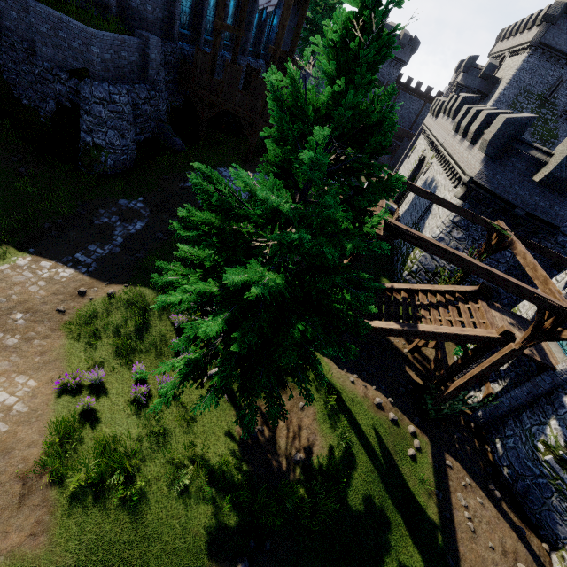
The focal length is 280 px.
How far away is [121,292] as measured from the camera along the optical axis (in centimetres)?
1174

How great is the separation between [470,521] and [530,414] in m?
4.92

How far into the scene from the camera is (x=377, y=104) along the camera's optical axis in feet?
14.9

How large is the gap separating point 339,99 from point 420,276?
60.0ft

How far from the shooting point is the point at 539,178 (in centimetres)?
1355

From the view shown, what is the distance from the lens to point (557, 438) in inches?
401

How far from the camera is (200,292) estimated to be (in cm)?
606

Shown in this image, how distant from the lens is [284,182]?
5.84m

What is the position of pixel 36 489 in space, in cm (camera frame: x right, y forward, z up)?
(-588, 675, -491)

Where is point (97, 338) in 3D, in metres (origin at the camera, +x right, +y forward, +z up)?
(-6.70, 10.23, -2.00)

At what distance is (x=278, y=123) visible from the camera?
4.49m

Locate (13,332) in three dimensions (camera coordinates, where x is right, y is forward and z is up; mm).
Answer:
(-9352, 9828, -1705)

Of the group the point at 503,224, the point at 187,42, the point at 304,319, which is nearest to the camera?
the point at 304,319

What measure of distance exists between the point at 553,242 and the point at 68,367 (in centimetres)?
2371

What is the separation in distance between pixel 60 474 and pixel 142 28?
21.6 meters

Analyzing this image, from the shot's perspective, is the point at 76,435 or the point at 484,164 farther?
the point at 484,164

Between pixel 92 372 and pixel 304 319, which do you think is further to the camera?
pixel 92 372

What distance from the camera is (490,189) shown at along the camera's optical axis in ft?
51.4

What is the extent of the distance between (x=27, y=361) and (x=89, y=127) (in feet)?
39.0

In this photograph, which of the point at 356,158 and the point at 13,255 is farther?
the point at 13,255

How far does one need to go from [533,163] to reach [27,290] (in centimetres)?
2332

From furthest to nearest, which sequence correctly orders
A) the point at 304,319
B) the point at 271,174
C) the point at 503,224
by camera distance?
the point at 503,224 → the point at 304,319 → the point at 271,174

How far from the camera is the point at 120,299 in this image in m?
11.5
